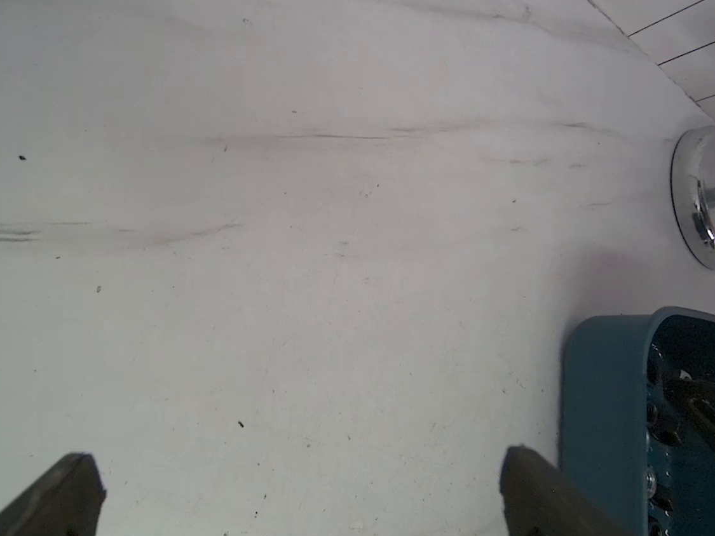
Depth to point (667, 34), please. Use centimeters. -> 47.7 centimeters
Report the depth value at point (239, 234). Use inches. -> 9.4 inches
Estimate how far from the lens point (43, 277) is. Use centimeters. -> 18.1 centimeters
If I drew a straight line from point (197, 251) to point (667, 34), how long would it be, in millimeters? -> 517 millimeters
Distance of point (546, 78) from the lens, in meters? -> 0.406 meters
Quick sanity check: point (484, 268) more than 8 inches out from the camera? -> Yes
